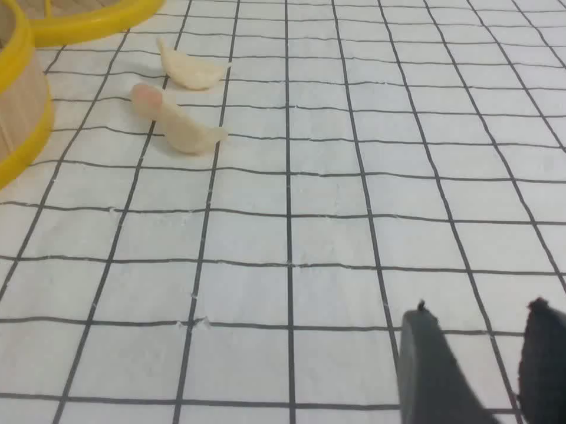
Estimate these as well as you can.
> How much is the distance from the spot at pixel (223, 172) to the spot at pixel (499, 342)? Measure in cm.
Somewhere around 18.6 cm.
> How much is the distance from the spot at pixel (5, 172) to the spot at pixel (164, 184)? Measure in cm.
Somewhere around 9.5 cm.
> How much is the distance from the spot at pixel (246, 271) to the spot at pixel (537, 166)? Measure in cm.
Somewhere around 21.2 cm.
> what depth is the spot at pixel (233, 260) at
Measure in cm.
The spot at pixel (233, 260) sits about 28.6 cm away.
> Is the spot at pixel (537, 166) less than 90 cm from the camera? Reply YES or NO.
YES
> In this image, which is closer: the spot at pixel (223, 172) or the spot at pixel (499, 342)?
The closer one is the spot at pixel (499, 342).
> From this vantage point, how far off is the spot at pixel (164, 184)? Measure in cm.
The depth is 33.1 cm.
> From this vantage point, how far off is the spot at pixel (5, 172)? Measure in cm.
Somewhere near 32.2 cm.
